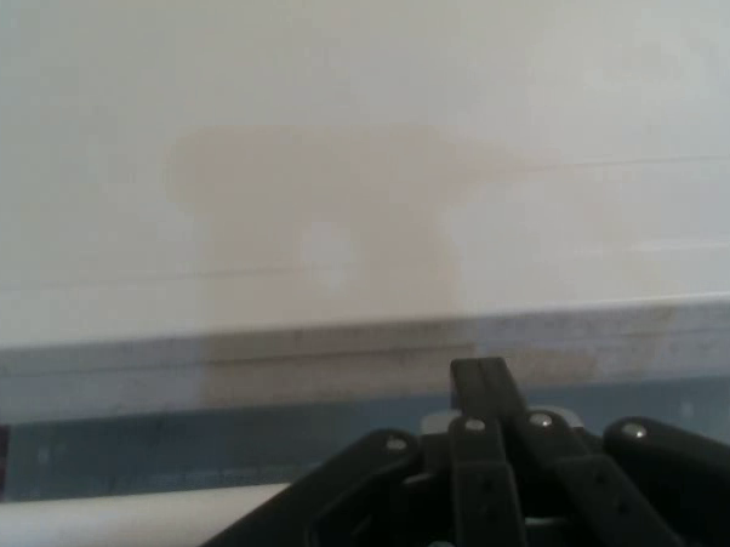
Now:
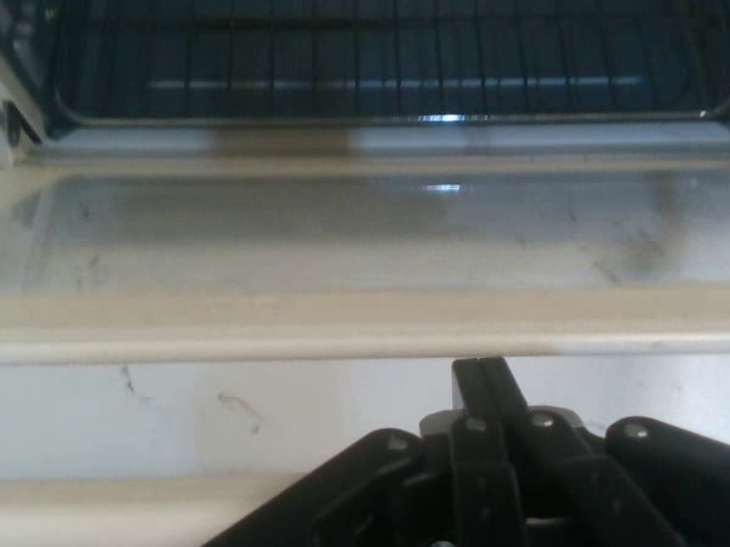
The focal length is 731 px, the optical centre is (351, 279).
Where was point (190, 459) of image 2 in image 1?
out of view
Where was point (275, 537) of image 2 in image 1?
on the gripper
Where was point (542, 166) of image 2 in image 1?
out of view
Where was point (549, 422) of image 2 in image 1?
on the gripper
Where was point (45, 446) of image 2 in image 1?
out of view
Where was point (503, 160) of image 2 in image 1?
hidden
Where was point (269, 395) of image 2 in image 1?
out of view
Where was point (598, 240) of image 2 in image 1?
out of view
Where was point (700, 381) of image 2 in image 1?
out of view
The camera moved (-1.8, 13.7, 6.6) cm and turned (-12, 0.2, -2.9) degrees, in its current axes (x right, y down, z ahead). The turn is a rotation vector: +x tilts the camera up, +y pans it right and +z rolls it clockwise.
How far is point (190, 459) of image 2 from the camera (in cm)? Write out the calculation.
Same point in image 1: out of view, so can't triangulate
Depth ≈ 37.7 cm
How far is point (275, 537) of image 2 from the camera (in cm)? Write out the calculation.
Same point in image 1: it moves with the camera, so can't triangulate
Depth ≈ 10.6 cm
